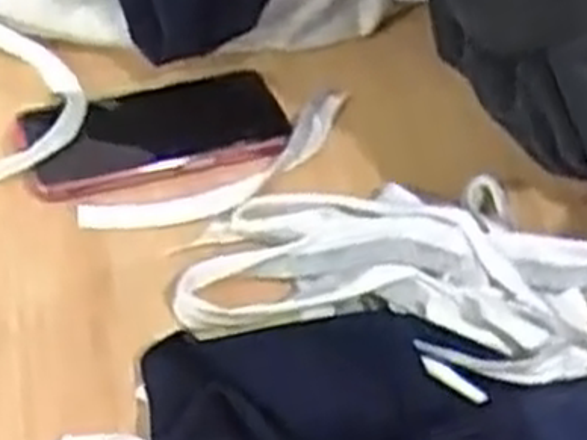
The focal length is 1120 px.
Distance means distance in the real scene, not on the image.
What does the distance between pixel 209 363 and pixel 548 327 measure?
0.561 ft

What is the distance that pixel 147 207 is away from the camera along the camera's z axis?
65.8 centimetres

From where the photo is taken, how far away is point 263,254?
0.61 meters

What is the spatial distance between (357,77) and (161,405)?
0.30 m

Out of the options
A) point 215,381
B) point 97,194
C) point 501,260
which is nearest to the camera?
point 215,381

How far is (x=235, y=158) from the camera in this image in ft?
2.23

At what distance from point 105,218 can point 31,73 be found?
0.14m

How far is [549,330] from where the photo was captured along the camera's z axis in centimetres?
56.6

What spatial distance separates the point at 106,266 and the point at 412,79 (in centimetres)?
25.0

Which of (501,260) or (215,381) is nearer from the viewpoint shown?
(215,381)

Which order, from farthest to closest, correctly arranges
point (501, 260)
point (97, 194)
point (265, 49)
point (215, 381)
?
point (265, 49) > point (97, 194) > point (501, 260) > point (215, 381)

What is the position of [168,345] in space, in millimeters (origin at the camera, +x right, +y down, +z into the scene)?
(-62, 62, 551)

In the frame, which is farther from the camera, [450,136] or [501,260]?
[450,136]

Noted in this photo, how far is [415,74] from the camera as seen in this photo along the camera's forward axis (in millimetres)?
739

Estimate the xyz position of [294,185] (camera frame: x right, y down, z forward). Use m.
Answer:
(0.000, -0.021, 0.676)

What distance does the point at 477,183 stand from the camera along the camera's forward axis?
2.166 feet

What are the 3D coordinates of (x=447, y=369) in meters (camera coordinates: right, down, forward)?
(0.071, 0.070, 0.529)

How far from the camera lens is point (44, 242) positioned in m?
0.64

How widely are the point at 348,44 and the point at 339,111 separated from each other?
6.0 cm

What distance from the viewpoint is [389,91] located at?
0.74 meters

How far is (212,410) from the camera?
0.52 meters

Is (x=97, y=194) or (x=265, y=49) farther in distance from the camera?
(x=265, y=49)

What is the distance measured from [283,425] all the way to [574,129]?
20.2 cm
